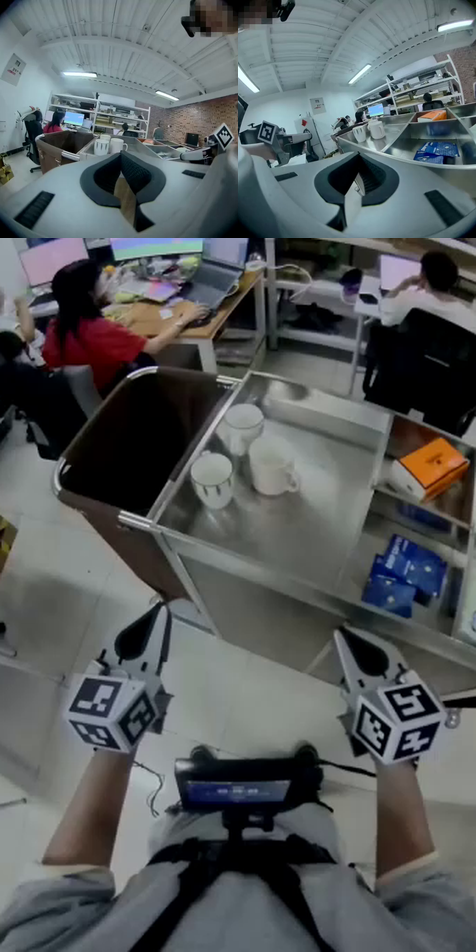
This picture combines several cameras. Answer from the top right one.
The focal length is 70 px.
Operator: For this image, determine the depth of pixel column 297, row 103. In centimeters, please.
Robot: 202.8 cm
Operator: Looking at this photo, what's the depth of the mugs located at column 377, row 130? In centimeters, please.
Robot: 40.5 cm
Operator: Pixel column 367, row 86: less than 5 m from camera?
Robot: yes
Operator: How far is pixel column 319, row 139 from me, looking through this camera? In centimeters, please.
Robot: 213.2 cm
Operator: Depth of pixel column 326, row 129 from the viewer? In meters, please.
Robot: 2.400 m
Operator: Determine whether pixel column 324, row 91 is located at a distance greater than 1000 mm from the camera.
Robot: yes
